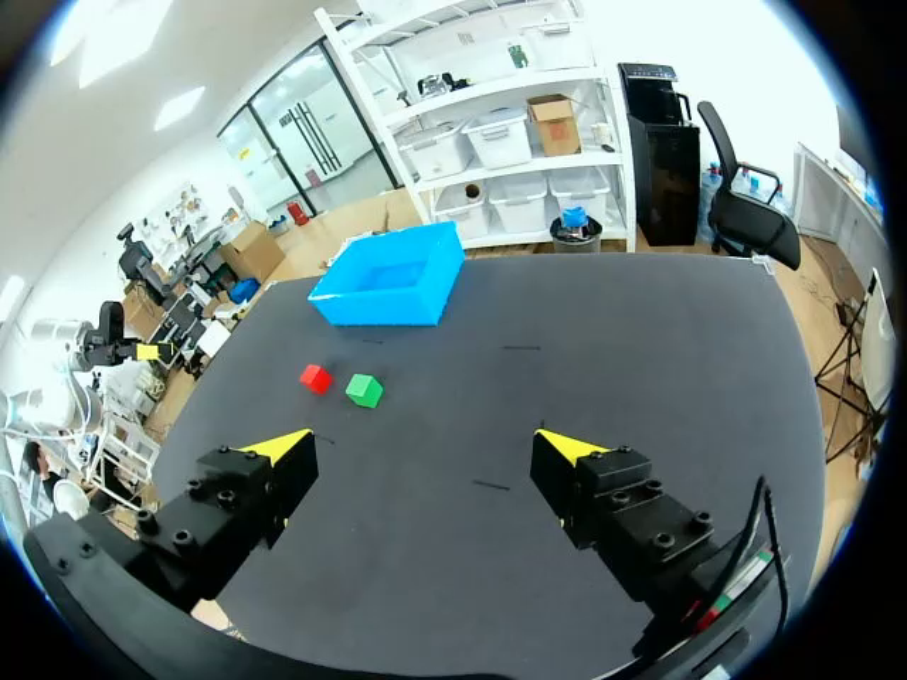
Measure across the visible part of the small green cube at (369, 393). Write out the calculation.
Physical size ≈ 4.4 cm
Edges: (349, 383), (381, 399)
Size in the image = √((381 - 349)² + (399 - 383)²) = 36 px
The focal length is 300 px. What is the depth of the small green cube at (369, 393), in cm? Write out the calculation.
Depth = focal length × physical size / size in the image = 300 × 4.4 / 36 = 36.7 cm
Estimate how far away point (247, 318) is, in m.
0.710
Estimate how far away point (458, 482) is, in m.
0.258
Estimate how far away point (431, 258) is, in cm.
39.8
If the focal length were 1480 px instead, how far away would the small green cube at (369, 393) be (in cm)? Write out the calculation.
Depth = focal length × physical size / size in the image = 1480 × 4.4 / 36 = 180.9 cm
